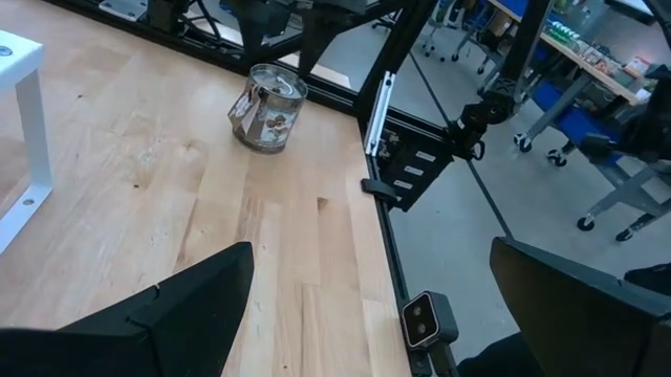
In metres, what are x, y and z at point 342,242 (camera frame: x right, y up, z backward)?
(0.005, -0.060, -0.405)

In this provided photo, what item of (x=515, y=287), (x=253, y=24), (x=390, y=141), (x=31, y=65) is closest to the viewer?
(x=515, y=287)

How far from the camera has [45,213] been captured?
0.279 metres

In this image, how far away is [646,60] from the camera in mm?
3186

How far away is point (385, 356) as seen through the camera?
0.323m

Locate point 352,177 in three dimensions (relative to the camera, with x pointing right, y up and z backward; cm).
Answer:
(2.2, 2.2, -51.0)

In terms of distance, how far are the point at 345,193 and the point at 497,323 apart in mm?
1503

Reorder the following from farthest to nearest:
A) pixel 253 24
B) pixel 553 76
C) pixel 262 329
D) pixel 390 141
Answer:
pixel 553 76 > pixel 390 141 > pixel 253 24 > pixel 262 329

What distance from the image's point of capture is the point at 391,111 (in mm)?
696

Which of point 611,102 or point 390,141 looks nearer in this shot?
point 390,141

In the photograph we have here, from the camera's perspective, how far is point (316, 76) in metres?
0.653

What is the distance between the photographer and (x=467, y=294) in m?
1.674

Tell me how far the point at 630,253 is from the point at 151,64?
3597mm

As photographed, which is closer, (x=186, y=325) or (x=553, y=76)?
(x=186, y=325)

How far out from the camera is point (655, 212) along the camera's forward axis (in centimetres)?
267.4

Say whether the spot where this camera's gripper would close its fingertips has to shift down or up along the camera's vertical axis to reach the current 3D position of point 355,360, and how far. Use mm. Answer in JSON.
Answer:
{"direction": "down", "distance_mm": 134}

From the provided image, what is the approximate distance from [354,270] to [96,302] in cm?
23.9

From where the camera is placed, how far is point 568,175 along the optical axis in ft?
11.562

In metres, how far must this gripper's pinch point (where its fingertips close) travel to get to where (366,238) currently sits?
0.323

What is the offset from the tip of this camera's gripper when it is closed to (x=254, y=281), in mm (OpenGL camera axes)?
(-89, -65, -210)

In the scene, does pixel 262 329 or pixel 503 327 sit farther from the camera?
pixel 503 327

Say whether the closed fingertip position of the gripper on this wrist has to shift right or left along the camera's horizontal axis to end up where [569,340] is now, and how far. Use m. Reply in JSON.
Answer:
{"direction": "right", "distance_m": 0.042}

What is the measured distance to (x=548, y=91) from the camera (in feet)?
12.172

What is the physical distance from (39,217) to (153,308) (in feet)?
0.973

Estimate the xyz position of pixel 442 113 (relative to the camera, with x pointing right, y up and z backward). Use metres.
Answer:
(0.908, 0.681, -2.934)

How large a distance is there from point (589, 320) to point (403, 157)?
65.5cm

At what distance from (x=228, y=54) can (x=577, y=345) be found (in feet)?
1.968
